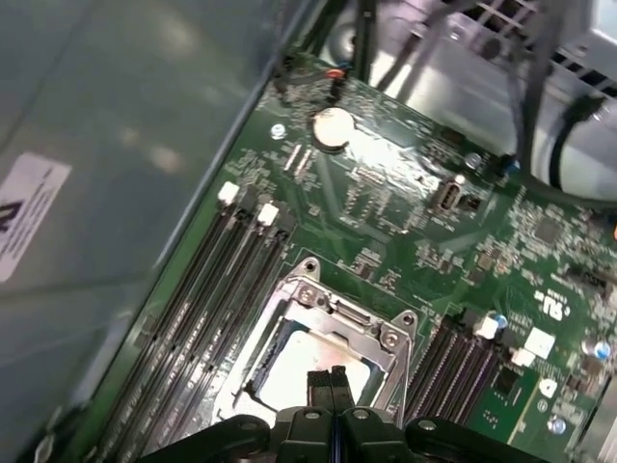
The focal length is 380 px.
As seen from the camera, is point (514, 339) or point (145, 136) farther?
point (514, 339)

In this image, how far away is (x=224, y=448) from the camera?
94mm

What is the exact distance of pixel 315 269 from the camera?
190mm

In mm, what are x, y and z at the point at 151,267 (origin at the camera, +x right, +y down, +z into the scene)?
(-72, 15, 177)

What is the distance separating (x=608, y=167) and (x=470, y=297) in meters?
0.113

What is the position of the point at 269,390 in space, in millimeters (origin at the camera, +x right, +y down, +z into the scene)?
(-17, 73, 180)

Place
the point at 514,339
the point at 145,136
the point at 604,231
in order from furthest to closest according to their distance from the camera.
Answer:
the point at 604,231
the point at 514,339
the point at 145,136

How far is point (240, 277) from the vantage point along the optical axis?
0.613 ft

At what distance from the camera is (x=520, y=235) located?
196 mm

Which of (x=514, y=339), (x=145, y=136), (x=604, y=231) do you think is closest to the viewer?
(x=145, y=136)

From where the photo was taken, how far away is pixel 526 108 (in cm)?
14.7

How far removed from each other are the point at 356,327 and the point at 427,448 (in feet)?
0.275

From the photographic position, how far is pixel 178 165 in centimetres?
14.8

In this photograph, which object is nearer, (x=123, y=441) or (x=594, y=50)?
(x=594, y=50)

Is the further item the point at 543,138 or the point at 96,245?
the point at 543,138

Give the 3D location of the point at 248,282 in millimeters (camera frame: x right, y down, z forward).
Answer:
(-28, 23, 187)

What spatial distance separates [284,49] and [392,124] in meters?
0.066

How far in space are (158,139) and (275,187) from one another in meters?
0.078

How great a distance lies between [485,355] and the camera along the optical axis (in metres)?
0.186

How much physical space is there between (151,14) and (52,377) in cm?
13.0

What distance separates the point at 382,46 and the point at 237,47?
10.5 cm

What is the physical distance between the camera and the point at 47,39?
6.5cm

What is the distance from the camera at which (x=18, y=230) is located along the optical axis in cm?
8.2
